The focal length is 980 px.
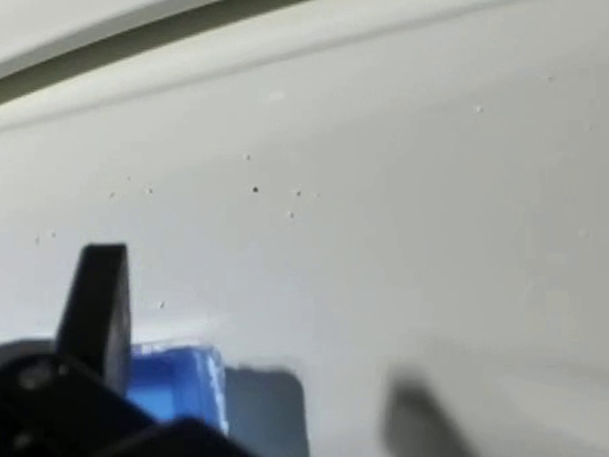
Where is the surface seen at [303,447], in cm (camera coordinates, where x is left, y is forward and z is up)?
(0.1, 29.4, -6.4)

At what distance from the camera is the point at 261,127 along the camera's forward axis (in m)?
0.297

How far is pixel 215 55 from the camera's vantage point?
0.305 meters

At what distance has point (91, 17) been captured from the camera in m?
0.304

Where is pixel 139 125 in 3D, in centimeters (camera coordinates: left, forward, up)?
(5.0, 29.3, 3.1)

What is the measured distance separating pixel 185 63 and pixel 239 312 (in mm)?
80

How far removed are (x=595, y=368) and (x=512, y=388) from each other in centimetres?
2.6

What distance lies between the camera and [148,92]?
297 mm

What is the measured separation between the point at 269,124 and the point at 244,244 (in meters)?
0.038

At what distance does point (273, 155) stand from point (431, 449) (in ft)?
0.324

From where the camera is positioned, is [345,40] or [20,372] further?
[345,40]

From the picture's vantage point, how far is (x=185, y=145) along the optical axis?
0.962ft

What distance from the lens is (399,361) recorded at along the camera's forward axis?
0.298m

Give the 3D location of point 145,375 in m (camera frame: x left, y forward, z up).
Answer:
(0.043, 0.264, -0.039)

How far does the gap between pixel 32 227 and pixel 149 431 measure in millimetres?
198

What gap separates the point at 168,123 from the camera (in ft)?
0.964

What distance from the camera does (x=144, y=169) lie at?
29.1cm

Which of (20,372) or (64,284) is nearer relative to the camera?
(20,372)

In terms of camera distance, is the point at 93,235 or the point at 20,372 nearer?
the point at 20,372

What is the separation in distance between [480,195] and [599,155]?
0.129 ft

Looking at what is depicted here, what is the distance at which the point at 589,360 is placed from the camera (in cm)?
30.7
